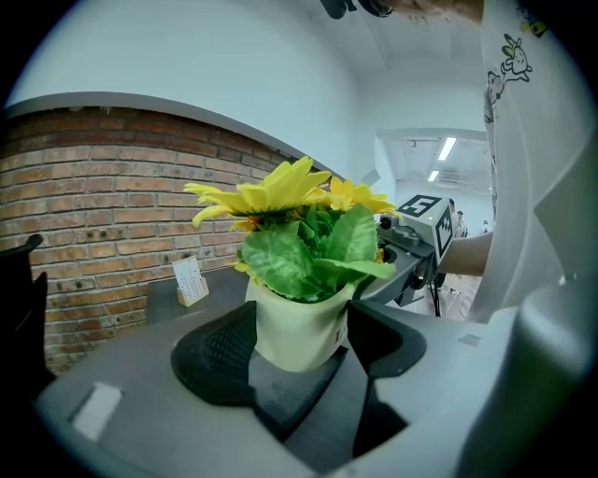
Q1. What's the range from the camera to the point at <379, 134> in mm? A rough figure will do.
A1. 1356 millimetres

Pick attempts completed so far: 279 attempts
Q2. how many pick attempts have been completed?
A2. 279 attempts

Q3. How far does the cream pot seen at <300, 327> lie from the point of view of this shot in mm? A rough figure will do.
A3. 74 millimetres

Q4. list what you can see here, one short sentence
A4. A potted plant with yellow flowers between black gripper fingers, a grey table, a small white card, a brick wall, a device with black-and-white markers and part of a person.

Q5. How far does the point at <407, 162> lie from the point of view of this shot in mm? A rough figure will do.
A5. 3422 millimetres

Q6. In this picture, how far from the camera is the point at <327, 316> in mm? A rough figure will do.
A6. 76 millimetres

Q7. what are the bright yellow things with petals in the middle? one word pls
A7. Flowers

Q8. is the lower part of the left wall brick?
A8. Yes, it's brick.

